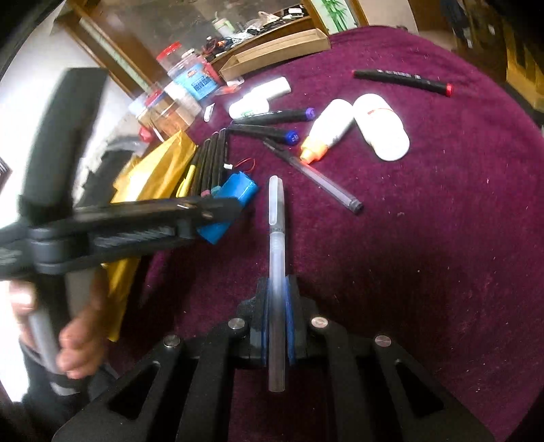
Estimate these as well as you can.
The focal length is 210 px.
please estimate depth for pixel <295, 75>
Answer in m. Digits only.
0.326
depth from camera for pixel <185, 219>
Answer in m. Digits only.
0.101
How far away does pixel <169, 187> sit from the point where this was shot in m? Digits only.
0.257
How far does the camera sit from pixel <363, 339> in m? Digits only.
0.073
Pixel <363, 339> is how far from pixel <169, 187> in m? Digits only.
0.277
